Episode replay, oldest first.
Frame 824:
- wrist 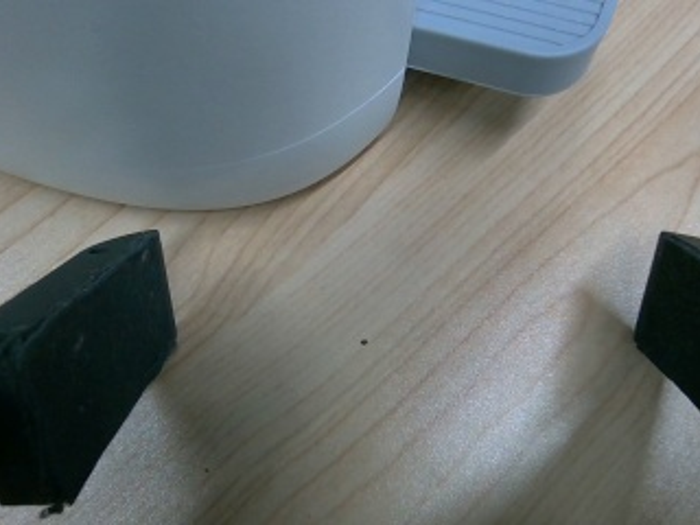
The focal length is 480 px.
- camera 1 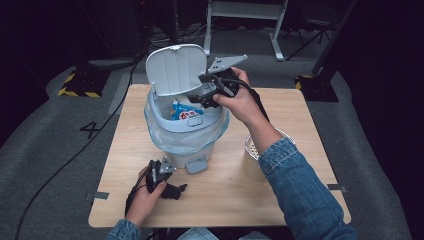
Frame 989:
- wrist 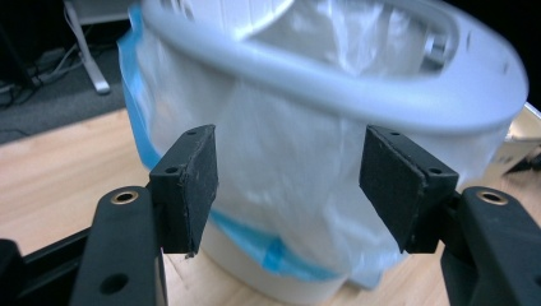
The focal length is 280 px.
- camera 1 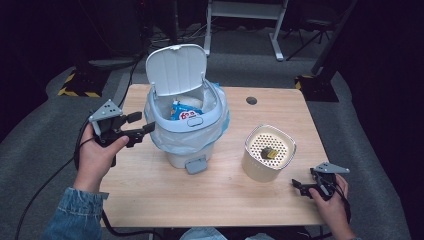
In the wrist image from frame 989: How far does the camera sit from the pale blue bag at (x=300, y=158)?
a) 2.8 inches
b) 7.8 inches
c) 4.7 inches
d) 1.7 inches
c) 4.7 inches
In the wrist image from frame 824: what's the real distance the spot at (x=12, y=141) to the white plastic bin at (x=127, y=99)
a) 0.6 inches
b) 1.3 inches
b) 1.3 inches
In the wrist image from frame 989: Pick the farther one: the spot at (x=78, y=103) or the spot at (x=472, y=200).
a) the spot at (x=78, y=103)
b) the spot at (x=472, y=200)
a) the spot at (x=78, y=103)
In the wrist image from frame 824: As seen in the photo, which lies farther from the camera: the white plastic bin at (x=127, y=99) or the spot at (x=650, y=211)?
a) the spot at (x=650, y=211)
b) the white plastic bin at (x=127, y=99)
a) the spot at (x=650, y=211)
